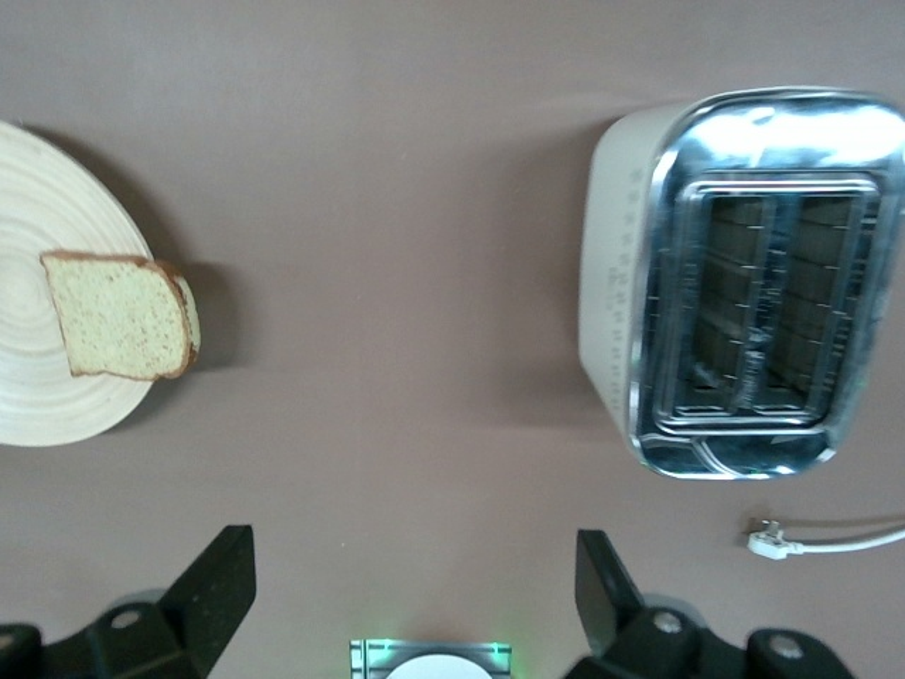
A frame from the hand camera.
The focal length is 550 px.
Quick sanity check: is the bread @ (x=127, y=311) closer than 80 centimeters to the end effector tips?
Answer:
yes
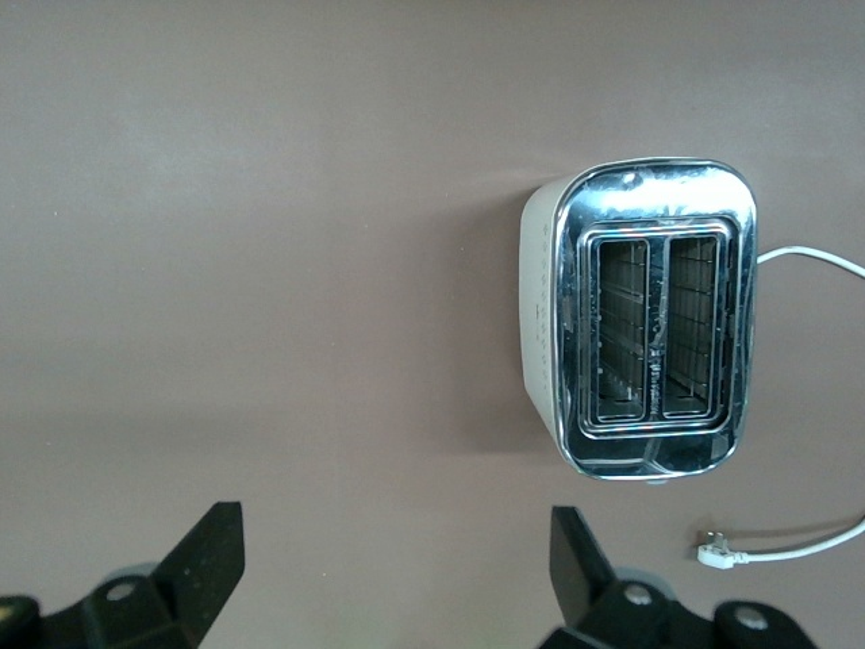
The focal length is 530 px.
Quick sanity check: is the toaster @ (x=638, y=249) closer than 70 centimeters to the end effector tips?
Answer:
yes
